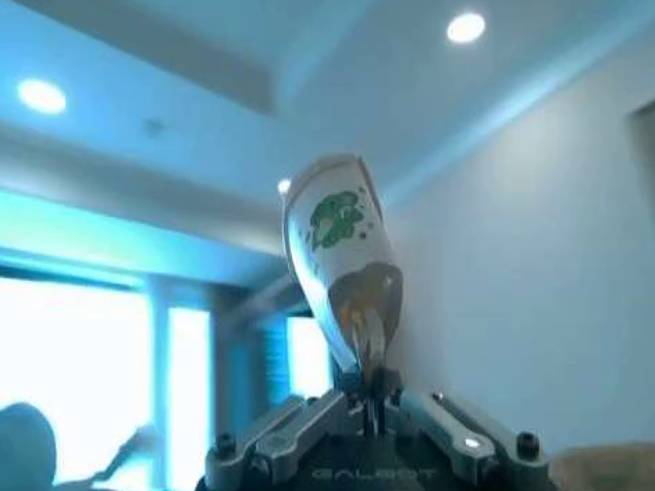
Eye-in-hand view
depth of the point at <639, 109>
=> 203.5 cm
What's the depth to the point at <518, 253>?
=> 247.7 cm
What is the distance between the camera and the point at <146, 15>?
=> 213.0 cm
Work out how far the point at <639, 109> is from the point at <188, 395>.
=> 323.1 cm
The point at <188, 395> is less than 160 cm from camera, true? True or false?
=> false
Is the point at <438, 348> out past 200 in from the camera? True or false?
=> false
